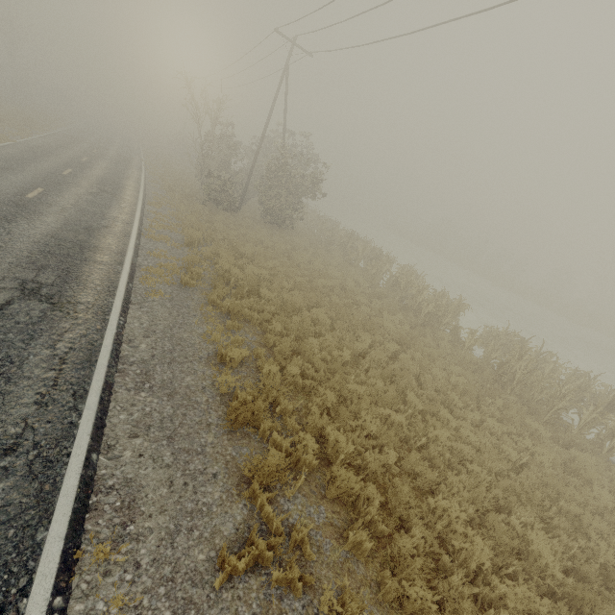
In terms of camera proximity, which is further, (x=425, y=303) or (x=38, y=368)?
(x=425, y=303)

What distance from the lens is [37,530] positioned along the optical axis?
3.44 meters

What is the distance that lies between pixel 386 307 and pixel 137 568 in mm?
12652

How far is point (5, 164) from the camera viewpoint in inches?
569

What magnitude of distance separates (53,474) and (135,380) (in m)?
2.16

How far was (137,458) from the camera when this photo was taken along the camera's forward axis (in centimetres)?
468

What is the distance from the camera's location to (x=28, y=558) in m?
3.21

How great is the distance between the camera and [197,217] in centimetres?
1741

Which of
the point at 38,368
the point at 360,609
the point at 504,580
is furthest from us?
the point at 38,368

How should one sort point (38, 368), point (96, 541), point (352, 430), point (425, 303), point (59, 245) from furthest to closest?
point (425, 303) → point (59, 245) → point (352, 430) → point (38, 368) → point (96, 541)

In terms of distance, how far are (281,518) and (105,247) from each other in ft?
33.1

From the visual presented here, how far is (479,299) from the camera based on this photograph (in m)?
28.8

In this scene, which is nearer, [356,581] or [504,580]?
[356,581]

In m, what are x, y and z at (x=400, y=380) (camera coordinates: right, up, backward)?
(2.76, -2.16, -9.16)

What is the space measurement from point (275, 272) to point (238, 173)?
17.1 meters

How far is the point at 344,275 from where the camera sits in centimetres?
1688

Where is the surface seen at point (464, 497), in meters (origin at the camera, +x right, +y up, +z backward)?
(3.12, -3.77, -6.11)

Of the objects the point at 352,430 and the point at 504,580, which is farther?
the point at 352,430

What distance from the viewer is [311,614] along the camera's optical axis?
12.3 feet

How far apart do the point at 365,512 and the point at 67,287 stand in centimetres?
828

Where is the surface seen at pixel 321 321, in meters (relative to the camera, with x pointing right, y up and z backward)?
(0.50, -0.50, -10.96)
